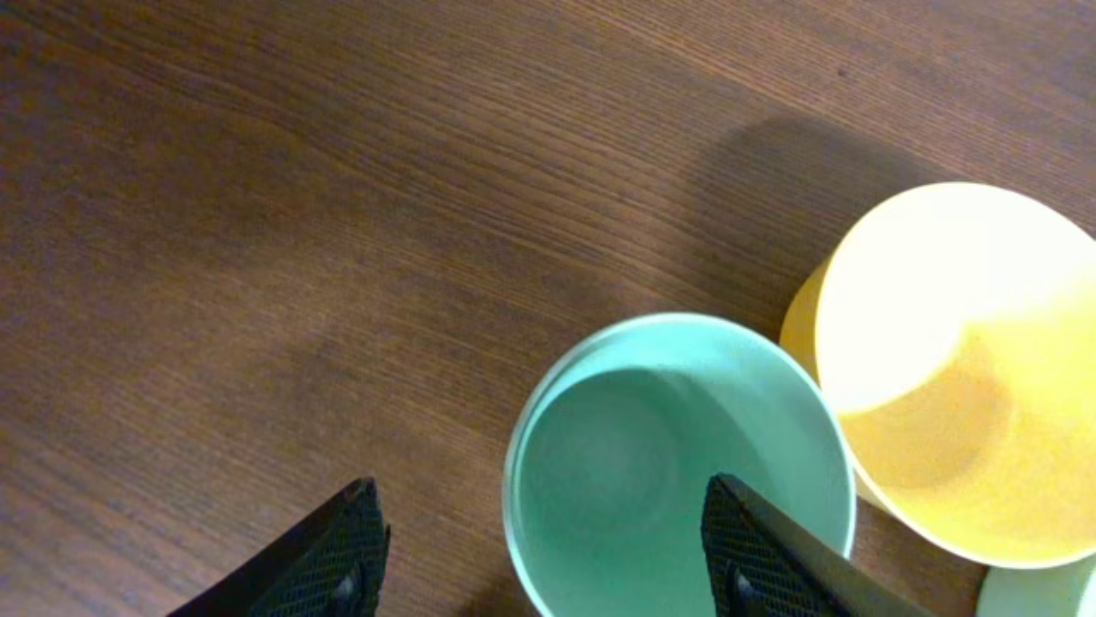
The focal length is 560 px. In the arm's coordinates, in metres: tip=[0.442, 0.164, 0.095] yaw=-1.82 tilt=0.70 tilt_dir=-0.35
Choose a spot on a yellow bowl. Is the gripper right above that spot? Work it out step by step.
Yellow bowl: pixel (937, 333)
Where the gripper would land: (523, 479)
Error right in the picture ≈ 0.167 m
Error up in the picture ≈ 0.055 m
Picture right, in the arm's axes = (cos(yaw), sin(yaw)) = (cos(-1.82), sin(-1.82)) = (-0.247, -0.969)
Picture up, in the arm's axes = (-sin(yaw), cos(yaw)) = (0.969, -0.247)
Move = error right · picture right + error up · picture up = 0.167 · (-0.247, -0.969) + 0.055 · (0.969, -0.247) = (0.012, -0.175) m
Goal = tip + move = (0.442, 0.164) + (0.012, -0.175) = (0.454, -0.011) m
Distance to move = √(0.012² + (-0.175)²) = 0.175 m
Lined up (within 0.02 m)? 0.175 ≥ 0.02, so no
